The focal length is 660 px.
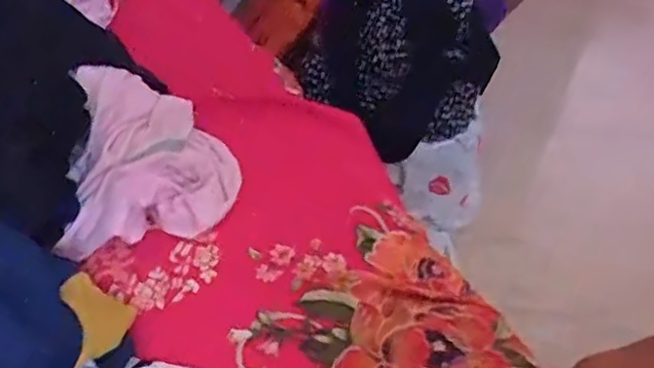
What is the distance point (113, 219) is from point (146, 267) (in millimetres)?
54

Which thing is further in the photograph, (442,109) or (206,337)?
(442,109)

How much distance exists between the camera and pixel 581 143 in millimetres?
1521

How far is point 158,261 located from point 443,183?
28.17 inches

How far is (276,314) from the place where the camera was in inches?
23.10

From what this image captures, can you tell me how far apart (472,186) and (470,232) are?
11.0 centimetres

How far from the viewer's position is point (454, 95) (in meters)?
1.134

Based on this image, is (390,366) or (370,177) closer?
(390,366)

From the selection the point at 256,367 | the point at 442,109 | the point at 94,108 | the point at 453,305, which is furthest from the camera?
the point at 442,109

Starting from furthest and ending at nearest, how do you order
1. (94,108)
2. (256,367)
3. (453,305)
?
(94,108) → (453,305) → (256,367)

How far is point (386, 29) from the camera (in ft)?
3.511

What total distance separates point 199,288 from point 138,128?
169 mm

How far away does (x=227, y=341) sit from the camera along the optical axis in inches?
22.62

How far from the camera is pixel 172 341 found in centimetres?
58.0

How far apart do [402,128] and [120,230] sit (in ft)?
2.180

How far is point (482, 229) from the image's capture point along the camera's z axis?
4.437 feet

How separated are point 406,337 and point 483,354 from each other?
72 mm

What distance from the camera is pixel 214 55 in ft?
2.640

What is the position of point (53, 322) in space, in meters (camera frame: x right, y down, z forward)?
(-0.209, 0.106, 0.519)

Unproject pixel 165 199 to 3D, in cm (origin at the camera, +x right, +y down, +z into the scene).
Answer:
(-15.3, 1.5, 64.1)

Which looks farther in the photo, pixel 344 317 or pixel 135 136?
pixel 135 136

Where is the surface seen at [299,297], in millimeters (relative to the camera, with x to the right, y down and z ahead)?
(-25, 103, 601)

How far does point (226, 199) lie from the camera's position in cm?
67.2
